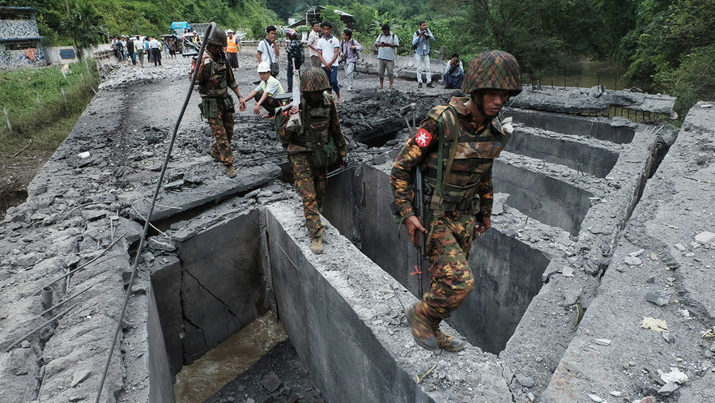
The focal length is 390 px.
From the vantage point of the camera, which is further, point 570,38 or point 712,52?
point 570,38

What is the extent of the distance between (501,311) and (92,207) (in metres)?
4.70

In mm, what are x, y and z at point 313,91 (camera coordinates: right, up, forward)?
(-396, 1001, 3519)

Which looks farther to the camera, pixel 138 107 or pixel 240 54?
pixel 240 54

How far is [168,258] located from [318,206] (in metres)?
1.67

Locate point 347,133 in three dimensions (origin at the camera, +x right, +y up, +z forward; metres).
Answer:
(-0.17, 1.22, 6.92)

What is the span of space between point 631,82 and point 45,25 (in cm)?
3652

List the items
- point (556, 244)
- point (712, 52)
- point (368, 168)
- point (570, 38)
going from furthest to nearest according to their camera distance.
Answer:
point (570, 38) → point (712, 52) → point (368, 168) → point (556, 244)

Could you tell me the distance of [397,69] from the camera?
1387 cm

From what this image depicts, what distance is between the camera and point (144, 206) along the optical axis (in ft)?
14.5

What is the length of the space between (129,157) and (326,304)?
454 centimetres

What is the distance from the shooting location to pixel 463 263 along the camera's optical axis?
225cm

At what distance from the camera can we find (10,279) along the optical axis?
10.3 ft

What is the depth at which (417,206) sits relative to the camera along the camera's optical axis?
2.48 m

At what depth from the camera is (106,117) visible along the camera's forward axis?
8489mm

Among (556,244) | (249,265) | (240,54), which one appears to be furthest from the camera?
(240,54)

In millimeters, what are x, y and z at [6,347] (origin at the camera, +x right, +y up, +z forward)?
(-2228, -928, 2464)

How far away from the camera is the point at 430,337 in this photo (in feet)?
7.92

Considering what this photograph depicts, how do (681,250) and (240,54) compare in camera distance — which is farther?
(240,54)

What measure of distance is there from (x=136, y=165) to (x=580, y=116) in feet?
27.2

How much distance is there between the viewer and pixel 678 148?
5033mm

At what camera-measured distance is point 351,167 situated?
6026 mm

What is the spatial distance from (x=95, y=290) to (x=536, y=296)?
3453 millimetres
